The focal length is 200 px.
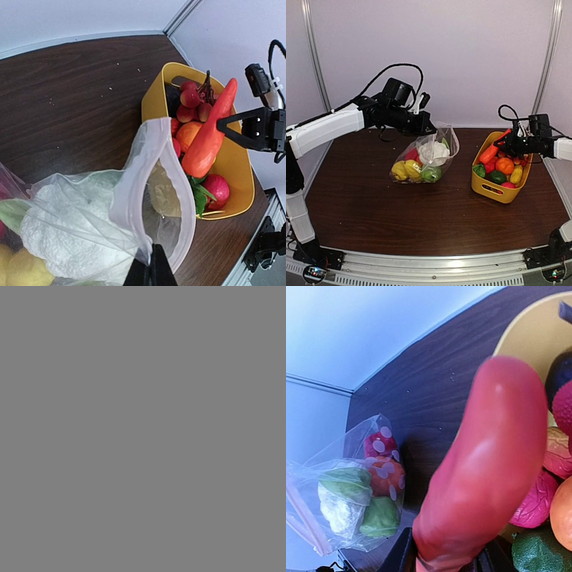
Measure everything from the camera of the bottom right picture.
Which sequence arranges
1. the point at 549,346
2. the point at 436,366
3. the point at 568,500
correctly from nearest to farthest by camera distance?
the point at 568,500 < the point at 549,346 < the point at 436,366

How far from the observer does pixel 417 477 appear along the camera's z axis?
14.82 inches

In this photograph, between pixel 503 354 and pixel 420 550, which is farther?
pixel 503 354

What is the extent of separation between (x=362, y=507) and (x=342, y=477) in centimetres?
4.8

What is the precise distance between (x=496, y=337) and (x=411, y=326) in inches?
10.41

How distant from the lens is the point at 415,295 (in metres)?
0.37

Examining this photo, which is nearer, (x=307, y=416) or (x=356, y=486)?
(x=356, y=486)

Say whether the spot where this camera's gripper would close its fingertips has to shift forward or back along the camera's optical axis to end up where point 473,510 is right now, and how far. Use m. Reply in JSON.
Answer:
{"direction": "back", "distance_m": 0.041}

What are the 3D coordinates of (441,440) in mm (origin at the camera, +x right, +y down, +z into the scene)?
(22, 20, 343)

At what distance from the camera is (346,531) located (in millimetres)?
240

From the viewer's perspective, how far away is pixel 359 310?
0.41 m

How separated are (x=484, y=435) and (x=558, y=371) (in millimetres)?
139

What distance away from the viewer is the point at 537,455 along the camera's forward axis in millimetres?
43

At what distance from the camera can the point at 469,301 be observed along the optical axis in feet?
1.17

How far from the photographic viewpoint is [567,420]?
0.09 meters

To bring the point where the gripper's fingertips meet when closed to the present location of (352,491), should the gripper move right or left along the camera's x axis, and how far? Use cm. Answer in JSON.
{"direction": "left", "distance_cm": 10.8}

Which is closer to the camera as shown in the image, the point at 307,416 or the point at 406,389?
the point at 406,389

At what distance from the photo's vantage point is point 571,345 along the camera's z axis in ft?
0.43

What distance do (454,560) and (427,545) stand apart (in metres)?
0.01

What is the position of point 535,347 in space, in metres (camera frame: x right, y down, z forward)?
(0.087, -0.068, 0.141)

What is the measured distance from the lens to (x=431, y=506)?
6.2 centimetres

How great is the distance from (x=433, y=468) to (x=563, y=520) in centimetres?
25.0

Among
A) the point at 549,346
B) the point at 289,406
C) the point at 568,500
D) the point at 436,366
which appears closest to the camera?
the point at 568,500

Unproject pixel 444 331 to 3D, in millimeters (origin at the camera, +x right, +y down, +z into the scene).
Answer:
(31, -209, 396)

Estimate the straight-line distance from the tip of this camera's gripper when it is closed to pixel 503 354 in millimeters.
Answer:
129

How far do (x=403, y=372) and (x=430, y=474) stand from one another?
0.913ft

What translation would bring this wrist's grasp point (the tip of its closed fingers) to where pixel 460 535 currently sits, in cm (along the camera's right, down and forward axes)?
(0.2, -2.0, -3.5)
